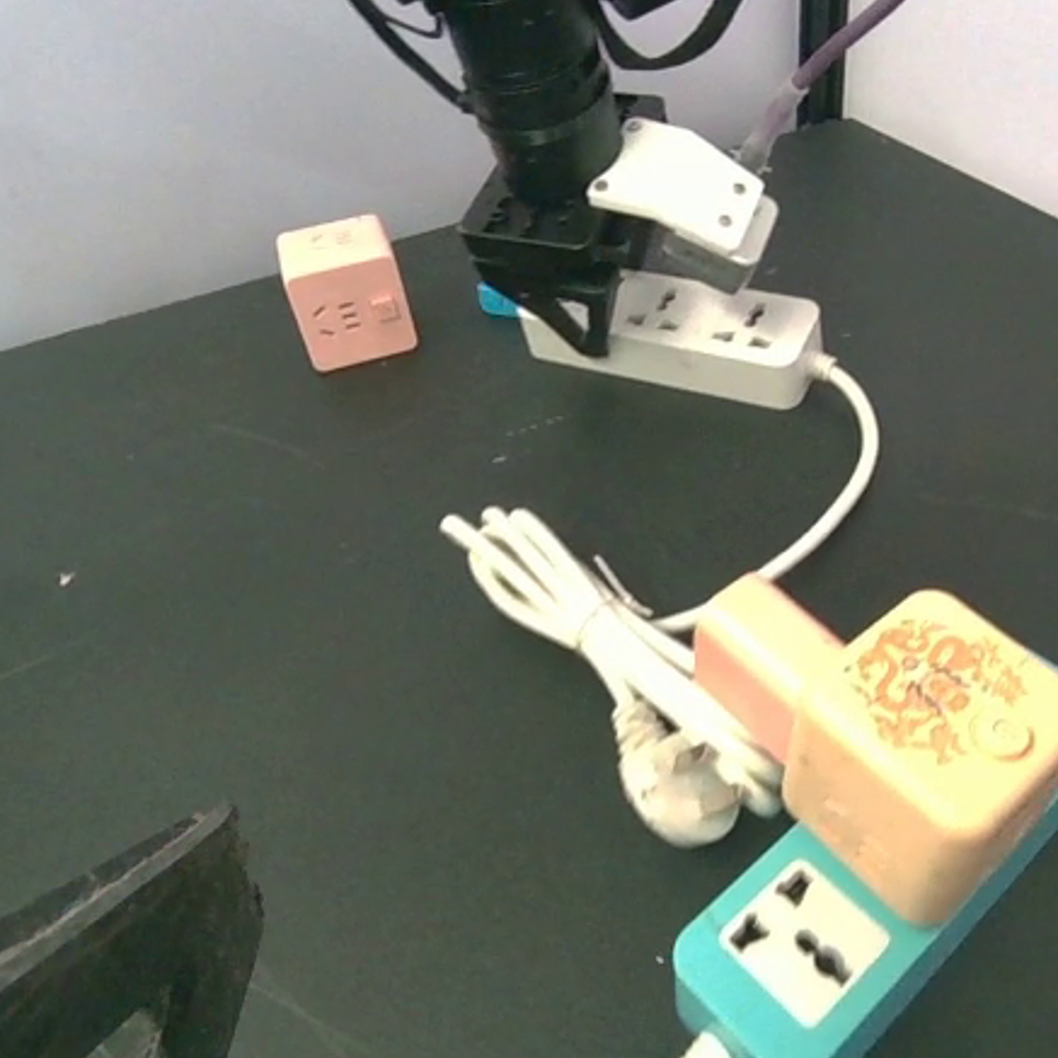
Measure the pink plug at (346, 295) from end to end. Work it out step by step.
Physical size ≈ 7.8 cm
Endpoints: (326, 223), (365, 361)
Size in pixels = sqrt((365 - 326)^2 + (361 - 223)^2) = 143 px
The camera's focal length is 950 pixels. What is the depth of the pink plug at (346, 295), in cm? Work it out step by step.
Depth = focal length * physical size / size in pixels = 950 * 7.8 / 143 = 51.8 cm
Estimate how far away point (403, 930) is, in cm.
29.1
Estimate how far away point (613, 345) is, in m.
0.48
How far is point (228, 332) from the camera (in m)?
0.57
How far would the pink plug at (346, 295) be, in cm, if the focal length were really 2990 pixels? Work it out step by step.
Depth = focal length * physical size / size in pixels = 2990 * 7.8 / 143 = 163.1 cm
